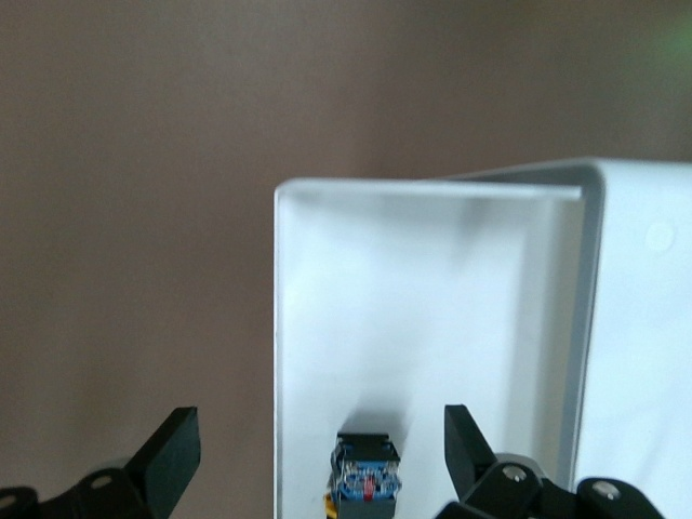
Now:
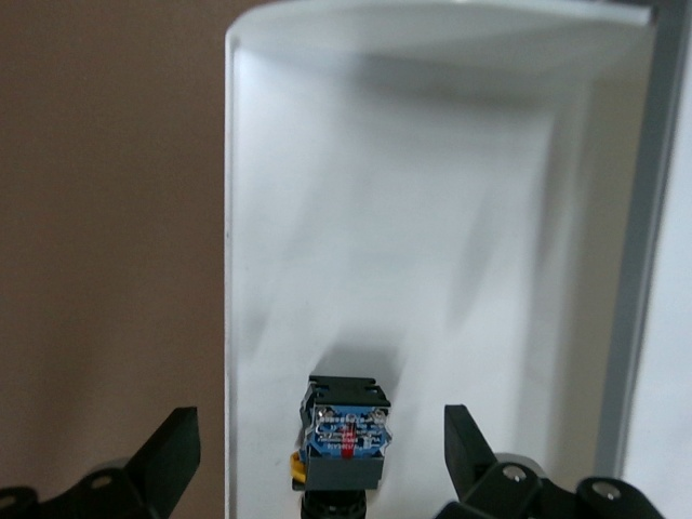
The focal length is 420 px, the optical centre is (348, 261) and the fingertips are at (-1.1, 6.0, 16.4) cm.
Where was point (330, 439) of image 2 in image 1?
[355, 487]
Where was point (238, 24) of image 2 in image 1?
[285, 184]
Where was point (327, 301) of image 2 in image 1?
[351, 376]
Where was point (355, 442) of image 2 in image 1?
[374, 489]
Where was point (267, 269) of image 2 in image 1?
[305, 355]
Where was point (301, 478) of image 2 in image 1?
[333, 515]
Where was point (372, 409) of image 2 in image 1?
[386, 463]
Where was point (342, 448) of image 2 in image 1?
[364, 493]
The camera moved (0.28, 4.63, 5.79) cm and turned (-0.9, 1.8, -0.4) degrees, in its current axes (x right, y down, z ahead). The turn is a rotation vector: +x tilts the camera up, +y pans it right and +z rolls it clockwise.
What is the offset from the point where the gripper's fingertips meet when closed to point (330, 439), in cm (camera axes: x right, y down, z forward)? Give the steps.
In image 1: (355, 487)
Lens distortion: small
With the camera's turn undone = (355, 487) rotated by (0.9, -1.8, 0.4) degrees = (340, 479)
Disparity in y = 479 - 439 = 40 px
Pixels from centre = 479 - 261 = 218 px
Depth = (focal length * move down - pixels from centre * move ahead) / disparity = (420 * 4.63 - 218 * 5.79) / 40 = (1944.6 - 1262.22) / 40 = 682.38 / 40 = 17.1 cm
Right of the camera = (x - centre x) * depth / focal length = (330 - 348) * 17.1 / 420 = -0.7 cm
Down from the camera = (y - centre y) * depth / focal length = (439 - 261) * 17.1 / 420 = 7.2 cm
Offset = (right, down, depth) - fingertips = (-0.7, 7.2, 17.1) - (-1.1, 6.0, 16.4) = (0.4, 1.2, 0.7) cm
If I closed now, would that point be between the fingertips? maybe
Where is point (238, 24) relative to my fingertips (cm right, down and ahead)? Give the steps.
In image 1: (285, 184)
Lens distortion: small
With the camera's turn undone = (285, 184) rotated by (0.9, -1.8, 0.4) degrees = (272, 176)
Disparity in y = 176 - 24 = 152 px
Pixels from centre = 176 - 261 = -85 px
Depth = (focal length * move down - pixels from centre * move ahead) / disparity = (420 * 4.63 - (-85) * 5.79) / 152 = (1944.6 - (-492.15)) / 152 = 2436.75 / 152 = 16.0 cm
Right of the camera = (x - centre x) * depth / focal length = (238 - 348) * 16.0 / 420 = -4.2 cm
Down from the camera = (y - centre y) * depth / focal length = (24 - 261) * 16.0 / 420 = -9.0 cm
Offset = (right, down, depth) - fingertips = (-4.2, -9.0, 16.0) - (-1.1, 6.0, 16.4) = (-3.1, -15.0, -0.4) cm
If I closed now, would that point be between the fingertips? no
